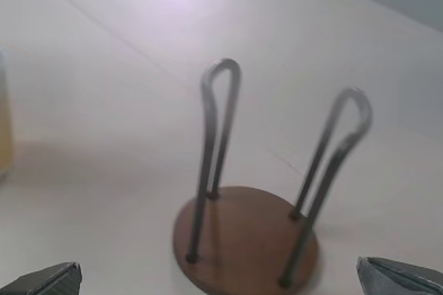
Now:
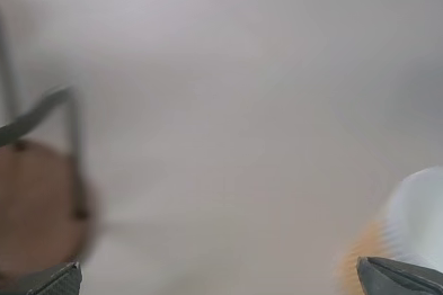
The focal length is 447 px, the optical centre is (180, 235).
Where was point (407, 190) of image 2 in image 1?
out of view
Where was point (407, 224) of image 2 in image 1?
out of view
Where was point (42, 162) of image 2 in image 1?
out of view
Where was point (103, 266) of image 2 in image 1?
out of view
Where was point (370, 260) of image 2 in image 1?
on the gripper
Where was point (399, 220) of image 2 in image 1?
out of view
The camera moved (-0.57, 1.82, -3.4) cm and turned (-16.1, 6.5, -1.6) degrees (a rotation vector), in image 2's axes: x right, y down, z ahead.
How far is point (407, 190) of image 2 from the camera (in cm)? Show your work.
In image 1: out of view, so can't triangulate
Depth by eye ~ 26.0 cm
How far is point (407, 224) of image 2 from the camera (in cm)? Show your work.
In image 1: out of view, so can't triangulate
Depth by eye ~ 25.8 cm
